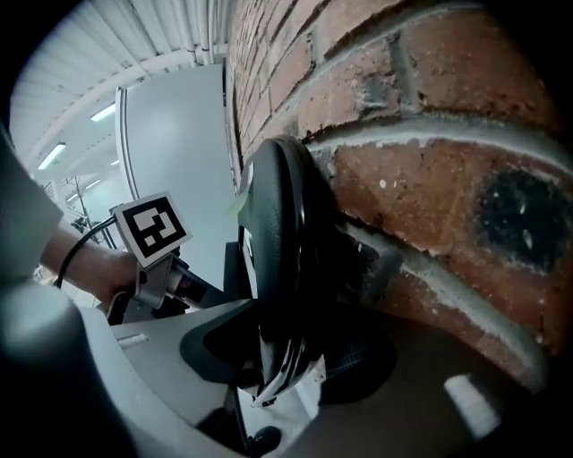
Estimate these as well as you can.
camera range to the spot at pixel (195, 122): 43 centimeters
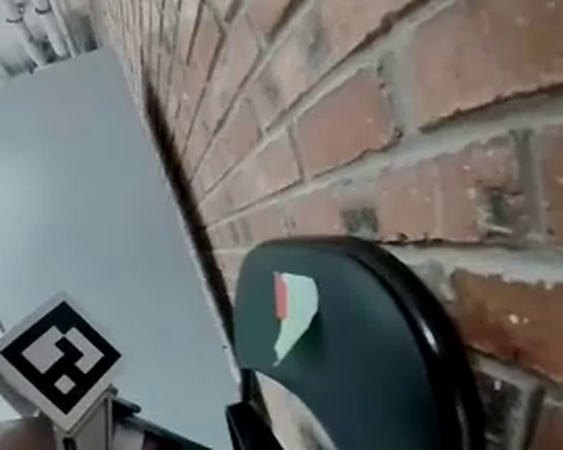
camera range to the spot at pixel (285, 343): 29 centimeters
